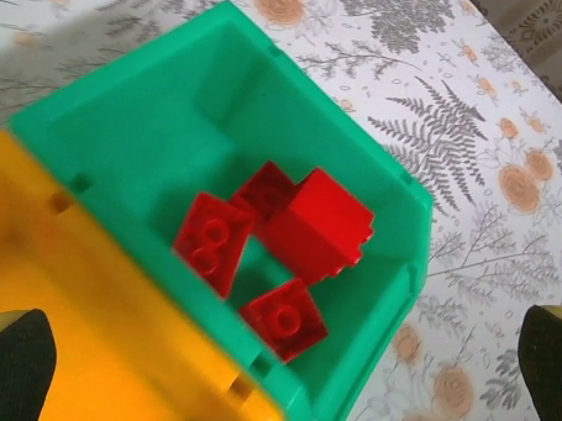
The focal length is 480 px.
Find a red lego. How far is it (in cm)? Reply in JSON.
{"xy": [284, 315], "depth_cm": 23.4}
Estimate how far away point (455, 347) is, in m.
0.292
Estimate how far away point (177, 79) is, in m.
0.238
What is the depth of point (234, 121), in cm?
27.6
